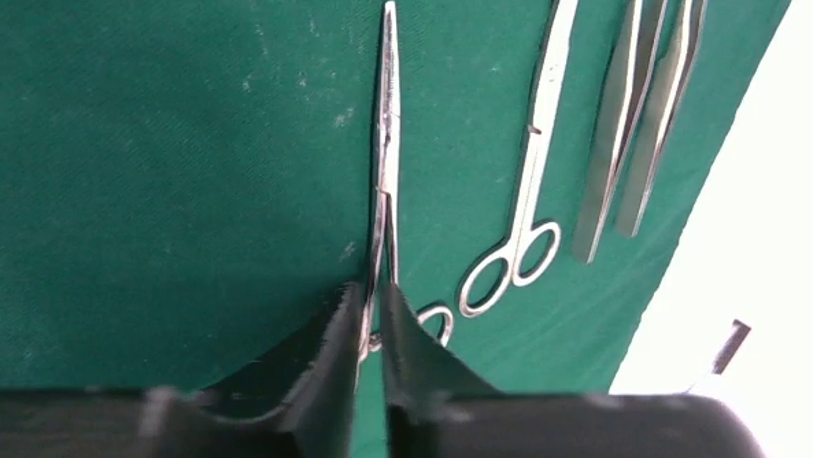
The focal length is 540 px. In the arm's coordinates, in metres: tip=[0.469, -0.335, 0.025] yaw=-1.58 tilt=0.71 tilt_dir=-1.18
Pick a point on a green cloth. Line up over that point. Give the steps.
Green cloth: pixel (163, 69)
Going straight down, the gripper lands at: (364, 286)
Offset right in the picture ≈ -0.040 m
Offset up in the picture ≈ 0.072 m
Picture right, in the arm's axes = (cos(yaw), sin(yaw)) = (cos(-1.58), sin(-1.58)) = (-0.009, -1.000)
Picture up, in the arm's axes = (-sin(yaw), cos(yaw)) = (1.000, -0.009)
Move = offset right * picture right + offset up * picture up = -0.040 * (-0.009, -1.000) + 0.072 * (1.000, -0.009) = (0.072, 0.039) m
Target = tip + move = (0.469, -0.335) + (0.072, 0.039) = (0.541, -0.296) m
Distance to move = sqrt(0.072^2 + 0.039^2) = 0.082 m
Lined up already (within 0.02 m)? 0.082 >= 0.02, so no
